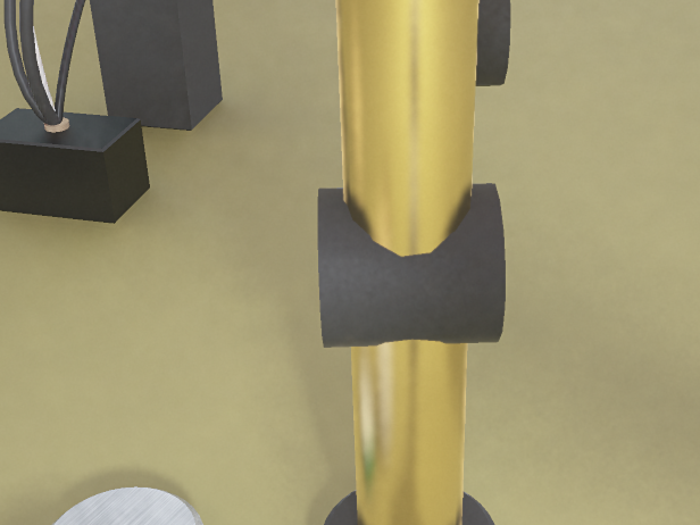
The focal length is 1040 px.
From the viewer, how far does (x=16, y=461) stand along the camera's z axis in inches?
25.19

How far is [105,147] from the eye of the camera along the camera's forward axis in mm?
873

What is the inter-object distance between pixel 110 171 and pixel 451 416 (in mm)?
505

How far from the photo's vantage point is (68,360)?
730 mm

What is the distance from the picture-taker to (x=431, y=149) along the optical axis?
0.39 m

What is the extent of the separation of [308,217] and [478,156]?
0.649ft

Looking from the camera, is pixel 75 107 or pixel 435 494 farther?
pixel 75 107

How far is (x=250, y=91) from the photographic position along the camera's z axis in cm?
116.7

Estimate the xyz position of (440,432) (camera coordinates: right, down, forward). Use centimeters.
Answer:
(4.1, 7.6, 46.8)

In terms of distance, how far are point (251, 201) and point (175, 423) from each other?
0.31 metres

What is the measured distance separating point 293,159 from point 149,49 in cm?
18.7

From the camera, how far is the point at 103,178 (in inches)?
34.70

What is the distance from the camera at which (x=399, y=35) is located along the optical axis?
36.6 cm

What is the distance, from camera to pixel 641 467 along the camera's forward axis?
0.62 meters

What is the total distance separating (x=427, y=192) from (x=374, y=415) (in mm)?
117

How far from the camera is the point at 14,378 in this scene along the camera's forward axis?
71.4cm

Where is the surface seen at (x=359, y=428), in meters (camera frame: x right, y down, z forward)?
(0.004, 0.077, 0.481)

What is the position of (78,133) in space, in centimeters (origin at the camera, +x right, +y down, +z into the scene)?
(-23.3, -11.1, 89.8)

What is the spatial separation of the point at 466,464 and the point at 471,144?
0.903 feet
